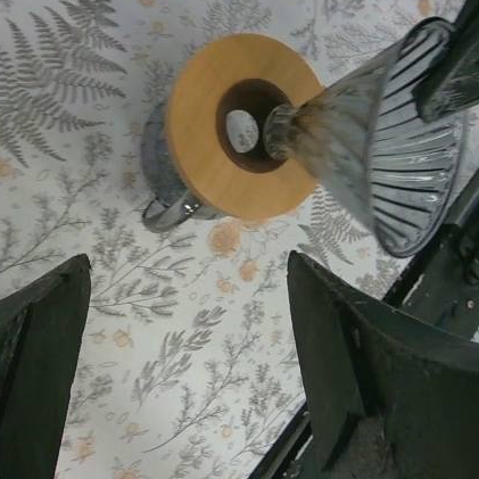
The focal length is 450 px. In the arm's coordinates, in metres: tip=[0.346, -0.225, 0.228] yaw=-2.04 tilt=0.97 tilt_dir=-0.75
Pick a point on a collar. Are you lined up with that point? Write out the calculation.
Collar: pixel (204, 126)
Going straight down, the gripper lands at: (89, 245)
Error right in the image ≈ 0.052 m
Error up in the image ≈ 0.075 m
Image right, in the arm's axes = (cos(yaw), sin(yaw)) = (cos(-2.04), sin(-2.04)) = (-0.452, -0.892)
Image up, in the arm's axes = (-sin(yaw), cos(yaw)) = (0.892, -0.452)
Move = error right × image right + error up × image up = 0.052 × (-0.452, -0.892) + 0.075 × (0.892, -0.452) = (0.043, -0.080) m
Goal = tip + move = (0.346, -0.225) + (0.043, -0.080) = (0.389, -0.305) m
Distance to move = √(0.043² + (-0.080)²) = 0.091 m
Lined up (within 0.02 m)? 0.091 ≥ 0.02, so no
